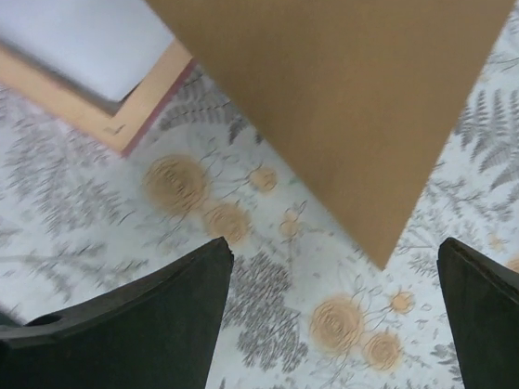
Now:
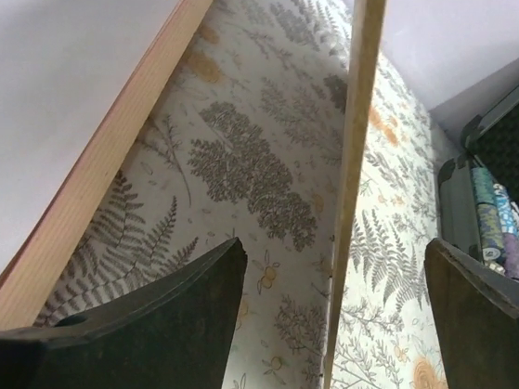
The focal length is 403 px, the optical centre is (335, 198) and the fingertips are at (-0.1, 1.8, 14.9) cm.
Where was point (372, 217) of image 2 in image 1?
[510, 99]
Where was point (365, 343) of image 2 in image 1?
[448, 217]
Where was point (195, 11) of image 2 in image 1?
out of view
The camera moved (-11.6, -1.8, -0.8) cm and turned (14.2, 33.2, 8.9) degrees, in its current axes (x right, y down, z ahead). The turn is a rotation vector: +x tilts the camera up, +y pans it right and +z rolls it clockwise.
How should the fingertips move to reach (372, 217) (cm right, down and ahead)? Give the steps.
Same point in image 1: (510, 99)
Lens distortion: small
With the camera's turn undone = (510, 99) rotated by (-14.2, -33.2, -8.9) degrees = (256, 200)
Shift in x = 256 - 372 = -116 px
Pixels from centre = 256 - 335 = -79 px
Depth = (focal length * move right - pixels from centre * move ahead) / shift = (403 * (-11.6) - (-79) * (-0.8)) / (-116) = (-4674.8 - 63.2) / (-116) = -4738 / (-116) = 40.8 cm
Right of the camera = (x - centre x) * depth / focal length = (372 - 335) * 40.8 / 403 = 3.7 cm
Down from the camera = (y - centre y) * depth / focal length = (217 - 198) * 40.8 / 403 = 1.9 cm
Offset = (right, down, depth) - fingertips = (3.7, 1.9, 40.8) - (-0.1, 1.8, 14.9) = (3.8, 0.1, 25.9) cm
If I closed now, would that point be between the fingertips? no
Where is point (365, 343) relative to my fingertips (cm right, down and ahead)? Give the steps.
Same point in image 1: (448, 217)
Lens distortion: small
With the camera's turn undone = (448, 217) rotated by (-14.2, -33.2, -8.9) degrees = (217, 324)
Shift in x = 217 - 365 = -148 px
Pixels from centre = 217 - 335 = -118 px
Depth = (focal length * move right - pixels from centre * move ahead) / shift = (403 * (-11.6) - (-118) * (-0.8)) / (-148) = (-4674.8 - 94.4) / (-148) = -4769.2 / (-148) = 32.2 cm
Right of the camera = (x - centre x) * depth / focal length = (365 - 335) * 32.2 / 403 = 2.4 cm
Down from the camera = (y - centre y) * depth / focal length = (343 - 198) * 32.2 / 403 = 11.6 cm
Offset = (right, down, depth) - fingertips = (2.4, 11.6, 32.2) - (-0.1, 1.8, 14.9) = (2.5, 9.8, 17.3) cm
If I closed now, would that point be between the fingertips? no
